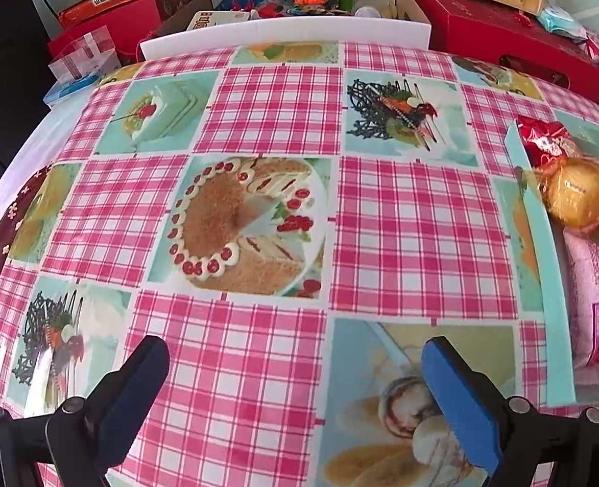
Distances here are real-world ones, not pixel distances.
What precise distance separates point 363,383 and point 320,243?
0.288 feet

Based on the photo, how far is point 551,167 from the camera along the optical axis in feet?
0.49

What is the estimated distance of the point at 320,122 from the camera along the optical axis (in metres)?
0.25

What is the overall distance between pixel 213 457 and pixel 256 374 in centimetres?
5.4

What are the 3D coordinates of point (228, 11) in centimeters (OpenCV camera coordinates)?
(-11.9, -40.0, 42.2)

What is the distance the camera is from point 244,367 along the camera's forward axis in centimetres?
16.0

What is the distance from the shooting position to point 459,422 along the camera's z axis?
7.3 cm

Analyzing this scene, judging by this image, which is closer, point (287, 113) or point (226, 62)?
point (287, 113)

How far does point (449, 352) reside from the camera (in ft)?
0.30

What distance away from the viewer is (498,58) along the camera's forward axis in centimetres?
33.7

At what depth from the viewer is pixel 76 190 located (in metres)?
0.24

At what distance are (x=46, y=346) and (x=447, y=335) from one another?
276 mm

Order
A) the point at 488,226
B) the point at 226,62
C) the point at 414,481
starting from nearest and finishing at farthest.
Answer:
the point at 414,481 → the point at 488,226 → the point at 226,62

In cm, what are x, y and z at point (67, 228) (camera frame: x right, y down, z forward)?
(-20.6, -1.5, 22.4)

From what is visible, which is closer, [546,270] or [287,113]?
[546,270]

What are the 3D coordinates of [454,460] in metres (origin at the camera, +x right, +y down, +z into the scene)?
(0.083, 0.114, 0.123)

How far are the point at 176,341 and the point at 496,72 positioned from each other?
41.7 cm

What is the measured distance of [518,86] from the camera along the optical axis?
265 millimetres

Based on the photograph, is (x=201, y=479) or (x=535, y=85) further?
(x=535, y=85)

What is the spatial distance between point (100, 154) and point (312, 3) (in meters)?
0.45

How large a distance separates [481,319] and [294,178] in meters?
0.16

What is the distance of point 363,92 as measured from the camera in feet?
0.87

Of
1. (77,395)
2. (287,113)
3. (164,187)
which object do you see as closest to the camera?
(77,395)
